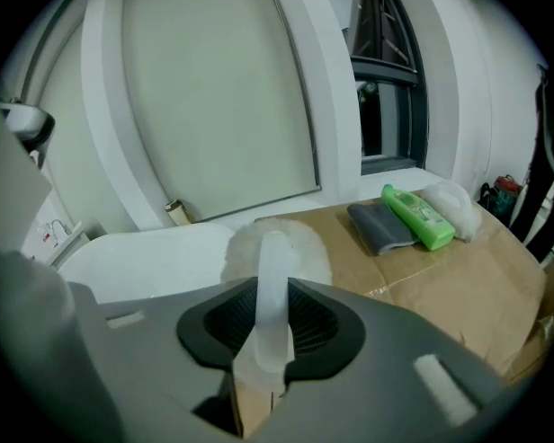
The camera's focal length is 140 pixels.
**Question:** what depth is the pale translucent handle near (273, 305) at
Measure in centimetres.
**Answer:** approx. 9.3 cm

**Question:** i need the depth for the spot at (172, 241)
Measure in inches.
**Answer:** approx. 20.8 in

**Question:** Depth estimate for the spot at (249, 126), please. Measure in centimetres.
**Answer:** approx. 46.7 cm

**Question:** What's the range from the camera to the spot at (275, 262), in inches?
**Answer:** approx. 4.2 in

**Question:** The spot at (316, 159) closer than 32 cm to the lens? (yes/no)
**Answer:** no

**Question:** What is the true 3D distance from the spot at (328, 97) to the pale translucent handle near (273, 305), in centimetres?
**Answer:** approx. 51.2 cm

